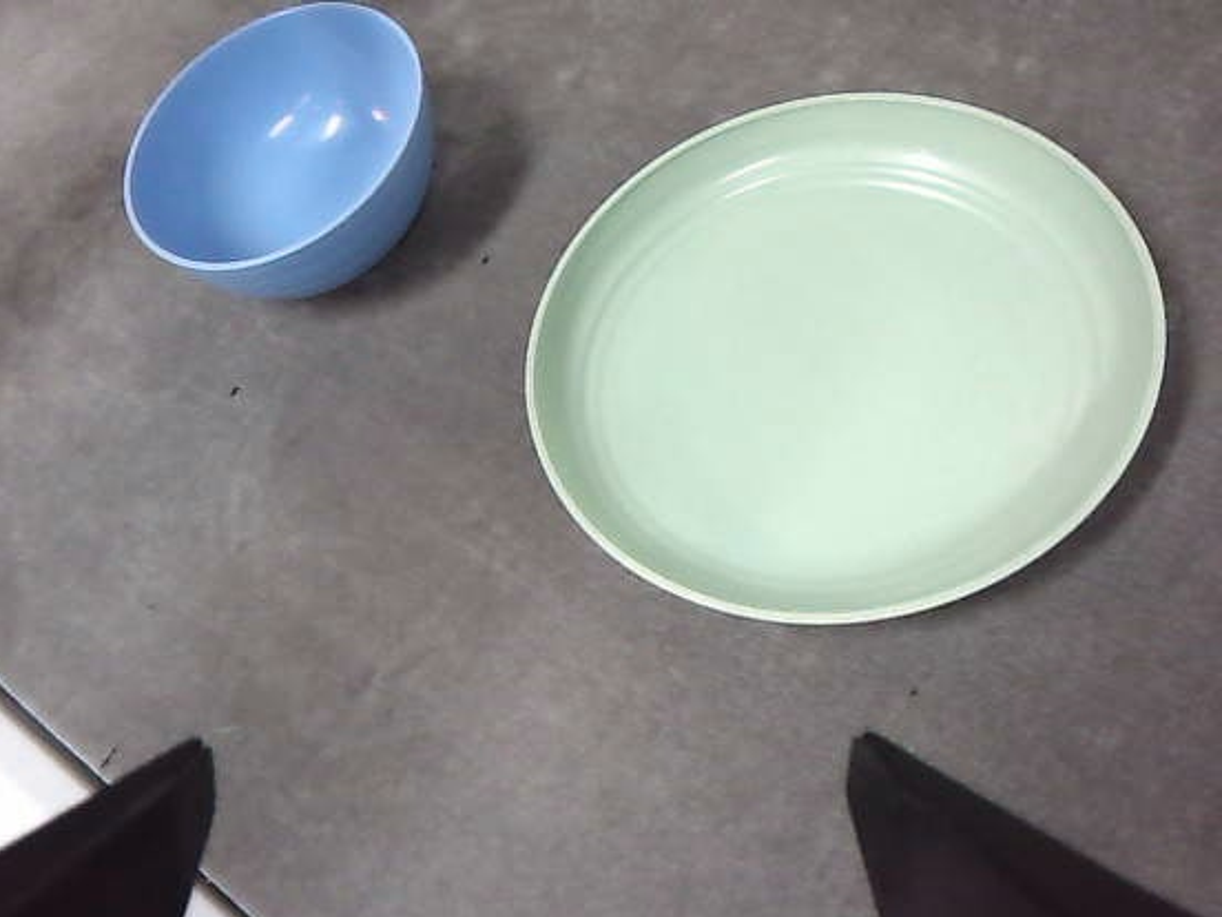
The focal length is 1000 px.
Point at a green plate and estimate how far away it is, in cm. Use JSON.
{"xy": [846, 353], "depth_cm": 34.6}
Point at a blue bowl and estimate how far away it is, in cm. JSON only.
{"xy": [280, 156], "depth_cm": 46.3}
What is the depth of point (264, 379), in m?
0.429
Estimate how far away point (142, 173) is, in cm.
42.6
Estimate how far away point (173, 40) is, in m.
0.542
